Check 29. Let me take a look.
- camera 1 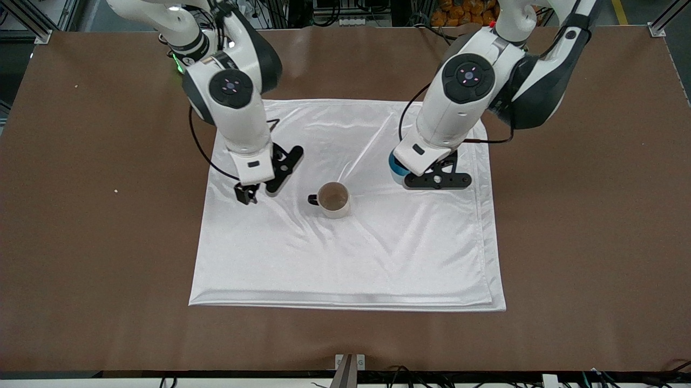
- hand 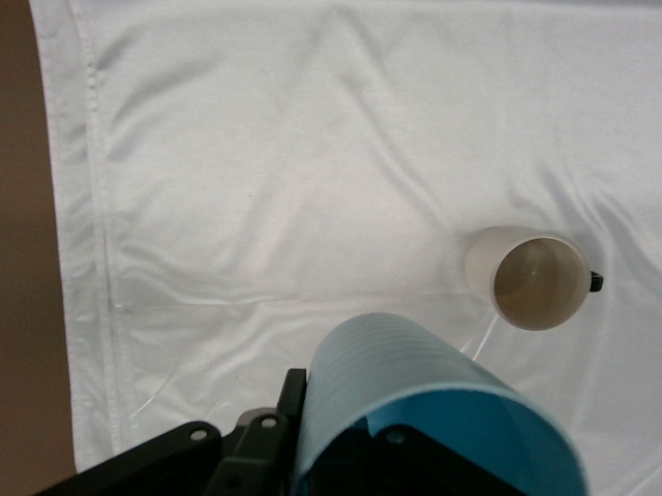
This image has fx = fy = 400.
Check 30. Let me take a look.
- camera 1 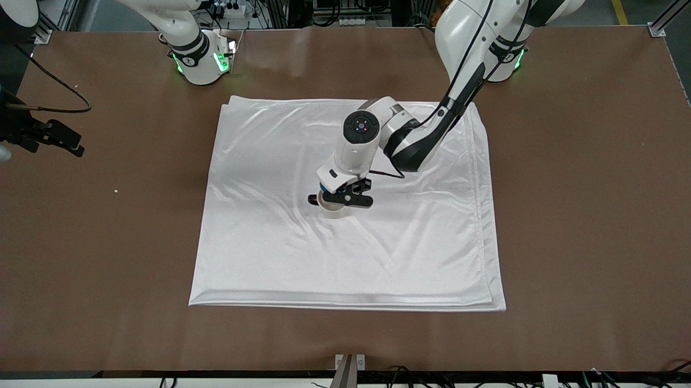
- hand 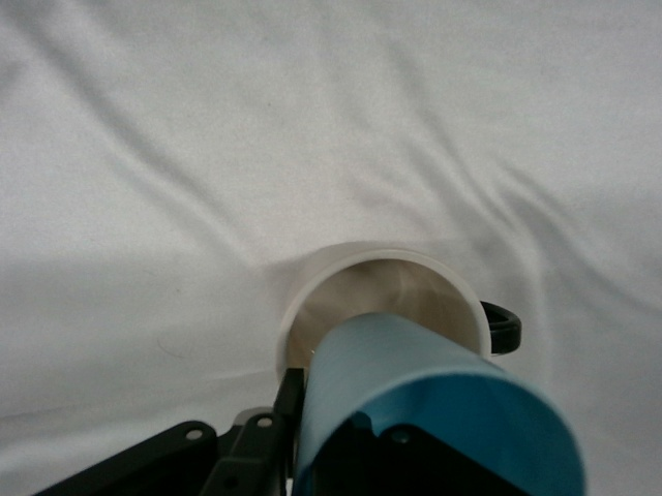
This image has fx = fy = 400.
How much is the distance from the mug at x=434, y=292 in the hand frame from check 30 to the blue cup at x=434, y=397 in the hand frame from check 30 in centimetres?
Approximately 8.4 centimetres
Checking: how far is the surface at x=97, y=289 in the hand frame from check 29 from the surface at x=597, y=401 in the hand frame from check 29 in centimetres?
Approximately 60.6 centimetres
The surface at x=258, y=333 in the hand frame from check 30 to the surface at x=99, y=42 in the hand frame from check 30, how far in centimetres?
Approximately 19.1 centimetres
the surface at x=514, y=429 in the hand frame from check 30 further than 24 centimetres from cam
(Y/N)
N
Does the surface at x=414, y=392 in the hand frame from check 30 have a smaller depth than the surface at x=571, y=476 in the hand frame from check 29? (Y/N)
N
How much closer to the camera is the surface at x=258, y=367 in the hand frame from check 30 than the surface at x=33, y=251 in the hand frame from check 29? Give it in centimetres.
19.0 centimetres
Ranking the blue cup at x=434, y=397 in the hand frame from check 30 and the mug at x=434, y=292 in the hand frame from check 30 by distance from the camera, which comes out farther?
The mug
